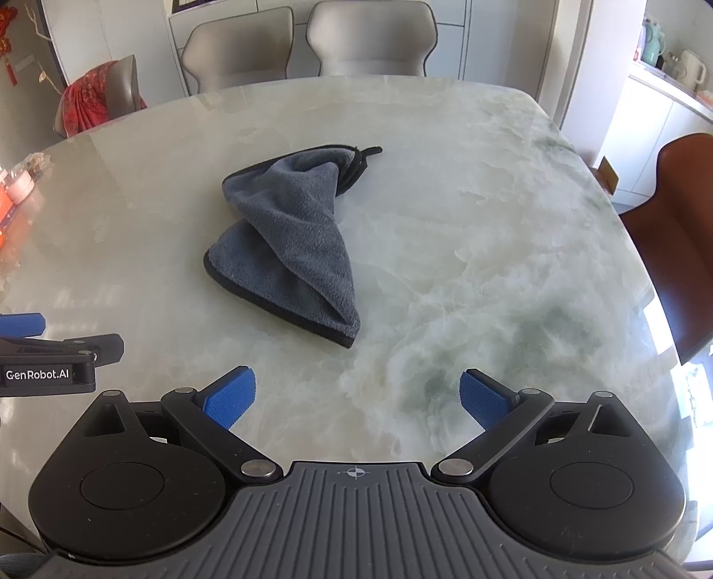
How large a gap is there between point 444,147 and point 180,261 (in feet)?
1.211

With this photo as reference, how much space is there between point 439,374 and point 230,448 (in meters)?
0.207

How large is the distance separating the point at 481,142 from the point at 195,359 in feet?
1.516

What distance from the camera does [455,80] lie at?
579 millimetres

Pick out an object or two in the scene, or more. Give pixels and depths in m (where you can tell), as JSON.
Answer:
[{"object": "towel", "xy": [293, 240], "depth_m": 0.285}, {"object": "brown chair", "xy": [682, 232]}]

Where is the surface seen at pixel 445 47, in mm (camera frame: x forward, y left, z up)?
(1037, -351, 1010)

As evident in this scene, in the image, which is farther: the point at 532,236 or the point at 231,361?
the point at 532,236

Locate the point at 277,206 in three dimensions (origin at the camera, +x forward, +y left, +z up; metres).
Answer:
(0.305, 0.078, 0.087)

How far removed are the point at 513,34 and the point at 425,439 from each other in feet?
4.856

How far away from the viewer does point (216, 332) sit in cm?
27.3

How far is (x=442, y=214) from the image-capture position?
34.3cm

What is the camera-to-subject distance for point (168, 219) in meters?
0.361

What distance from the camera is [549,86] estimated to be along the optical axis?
1.034 metres

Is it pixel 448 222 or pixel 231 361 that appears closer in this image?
pixel 231 361

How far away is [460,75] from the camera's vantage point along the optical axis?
1.139 metres

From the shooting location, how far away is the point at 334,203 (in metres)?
0.357

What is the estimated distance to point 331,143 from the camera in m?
0.433

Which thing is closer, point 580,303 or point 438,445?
point 438,445
